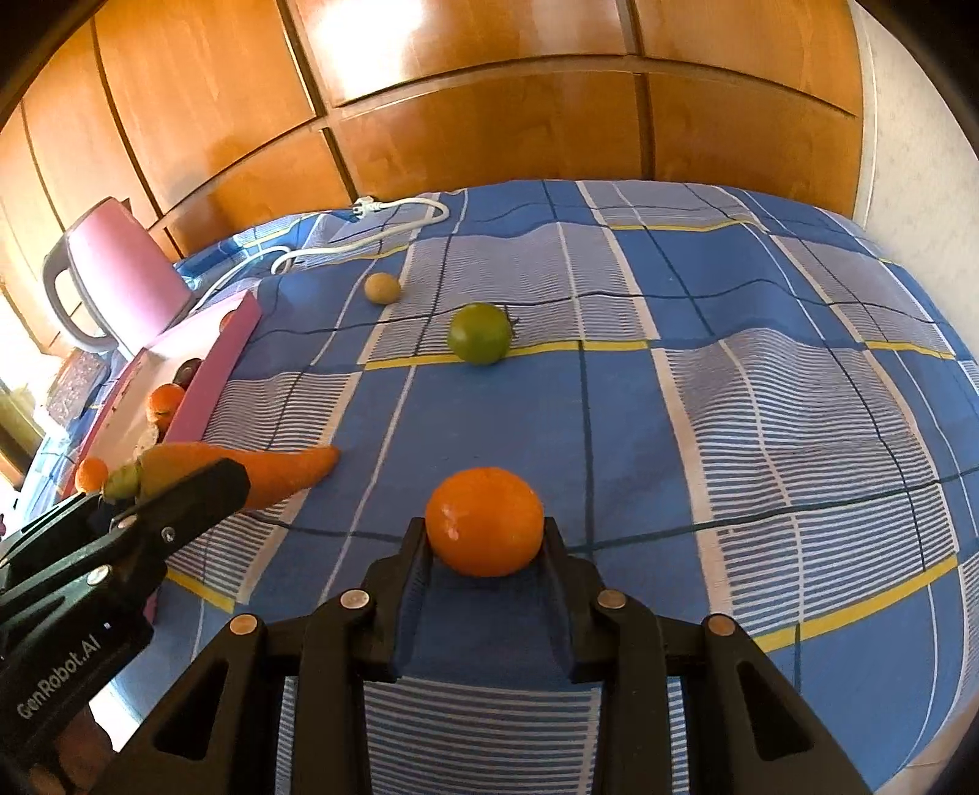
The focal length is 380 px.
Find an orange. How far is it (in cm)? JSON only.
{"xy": [484, 517], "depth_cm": 10.1}
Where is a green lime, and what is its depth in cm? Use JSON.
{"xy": [481, 332], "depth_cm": 18.0}
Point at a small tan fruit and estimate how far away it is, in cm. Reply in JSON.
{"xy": [382, 288], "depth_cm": 25.3}
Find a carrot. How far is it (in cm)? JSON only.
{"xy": [276, 476], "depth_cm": 13.2}
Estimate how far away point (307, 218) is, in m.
0.416
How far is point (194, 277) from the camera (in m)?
0.475
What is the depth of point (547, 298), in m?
0.219
